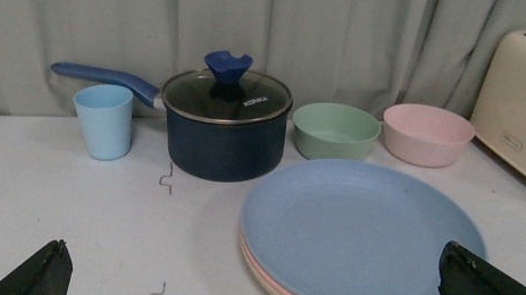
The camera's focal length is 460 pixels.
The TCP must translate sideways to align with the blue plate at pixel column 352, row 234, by fifteen centimetres right.
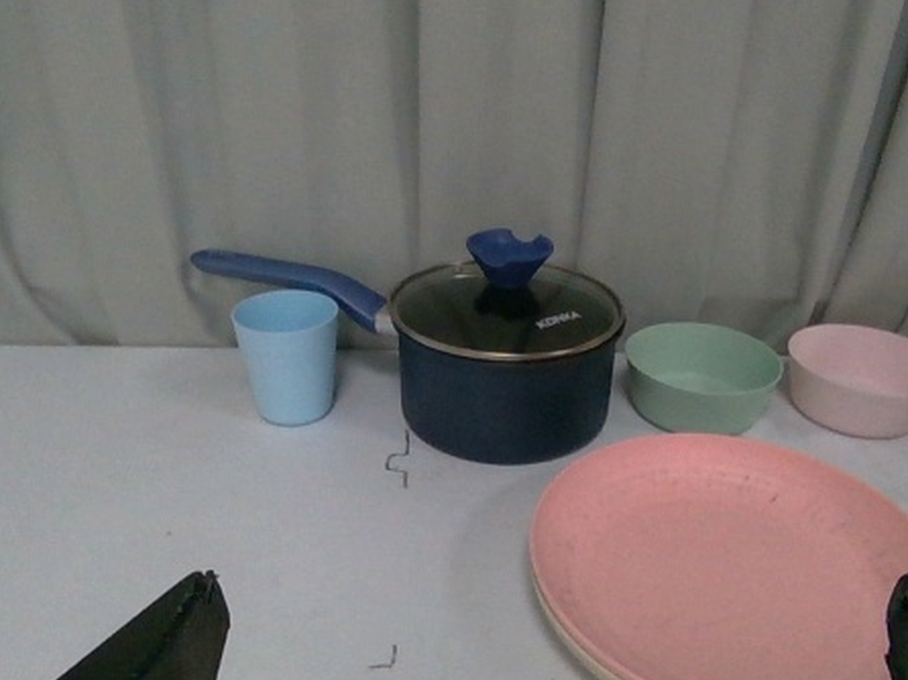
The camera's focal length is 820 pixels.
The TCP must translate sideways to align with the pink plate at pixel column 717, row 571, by fourteen centimetres right.
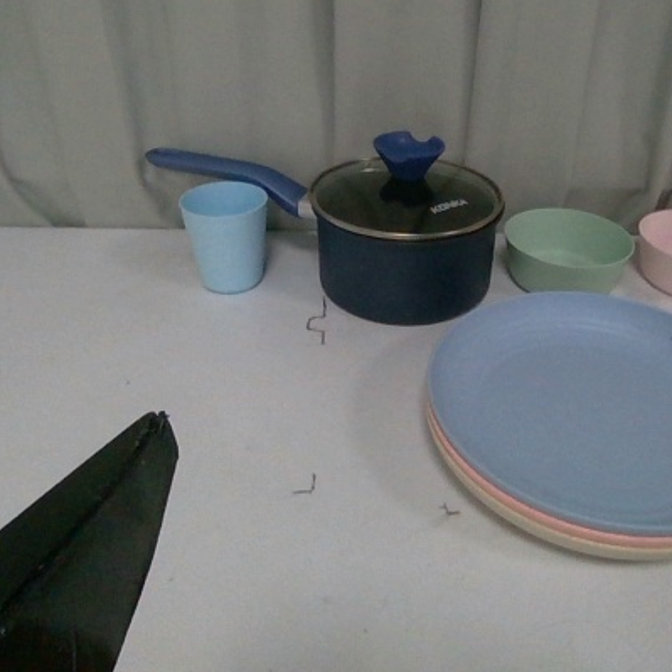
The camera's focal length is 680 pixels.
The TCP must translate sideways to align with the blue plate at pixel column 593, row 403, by fifteen centimetres right.
